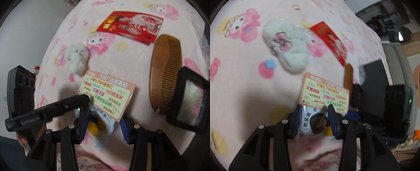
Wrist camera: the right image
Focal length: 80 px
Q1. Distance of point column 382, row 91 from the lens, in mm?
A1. About 189 millimeters.

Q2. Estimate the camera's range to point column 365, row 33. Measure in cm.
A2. Close to 58.7 centimeters.

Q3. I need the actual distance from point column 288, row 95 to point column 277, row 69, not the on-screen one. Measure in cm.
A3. I get 4.1 centimeters.

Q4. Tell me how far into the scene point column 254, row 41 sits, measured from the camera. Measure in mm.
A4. That's 81 millimeters.

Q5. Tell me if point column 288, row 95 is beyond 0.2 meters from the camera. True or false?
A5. False

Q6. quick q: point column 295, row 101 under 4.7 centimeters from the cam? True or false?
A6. False

